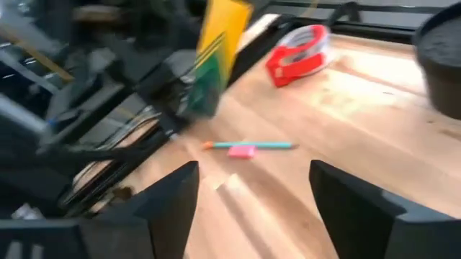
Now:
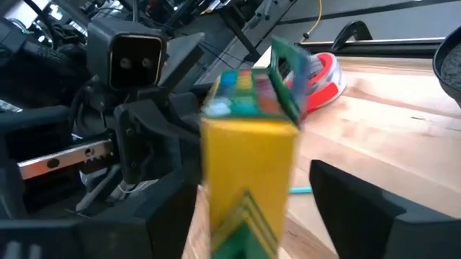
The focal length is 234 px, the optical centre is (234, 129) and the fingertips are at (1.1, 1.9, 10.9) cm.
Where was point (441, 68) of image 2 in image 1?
[419, 44]
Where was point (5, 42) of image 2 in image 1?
out of view
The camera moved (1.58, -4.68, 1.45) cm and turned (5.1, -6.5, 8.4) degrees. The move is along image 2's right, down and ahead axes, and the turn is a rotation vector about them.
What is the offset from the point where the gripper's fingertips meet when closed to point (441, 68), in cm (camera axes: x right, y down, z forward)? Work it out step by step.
In image 1: (419, 44)
Lens distortion: small
With the camera's turn undone = (419, 44) rotated by (-5.1, 6.5, -8.4) degrees = (444, 30)
Disparity in y = 30 - 68 = -38 px
Pixels from centre = 30 - 129 = -99 px
Depth = (focal length × move down - pixels from centre × move ahead) / disparity = (234 × (-4.68) - (-99) × 1.45) / (-38) = (-1095.12 - (-143.55)) / (-38) = -951.57 / (-38) = 25.0 cm
Right of the camera ≈ 22.4 cm
Down from the camera ≈ -6.6 cm
From the fingertips = (right, down, depth) - fingertips = (22.4, -6.6, 25.0) - (1.1, 1.9, 10.9) = (21.3, -8.5, 14.1) cm
Between the fingers? no
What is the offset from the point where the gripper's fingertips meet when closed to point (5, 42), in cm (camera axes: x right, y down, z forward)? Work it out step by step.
In image 1: out of view, so can't triangulate
Depth ≈ 17.4 cm
Right of the camera ≈ -17.3 cm
Down from the camera ≈ -6.5 cm
From the fingertips = (right, down, depth) - fingertips = (-17.3, -6.5, 17.4) - (1.1, 1.9, 10.9) = (-18.4, -8.4, 6.5) cm
Between the fingers? no
